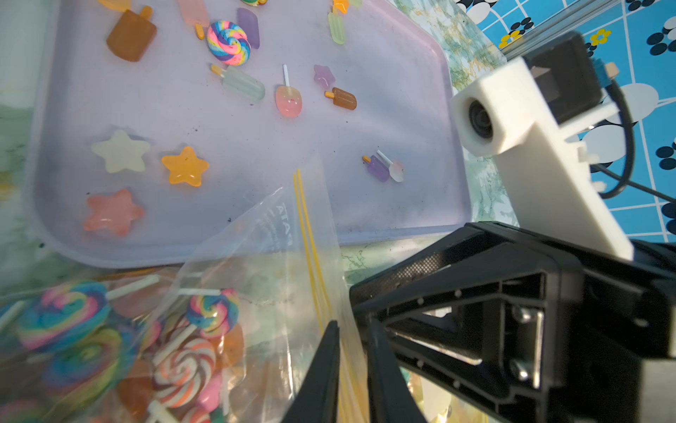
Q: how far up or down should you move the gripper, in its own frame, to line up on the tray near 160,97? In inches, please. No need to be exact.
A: up 3 inches
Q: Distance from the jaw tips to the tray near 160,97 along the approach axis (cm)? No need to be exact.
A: approximately 9 centimetres
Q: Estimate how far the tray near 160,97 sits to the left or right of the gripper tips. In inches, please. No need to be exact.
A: left 4 inches
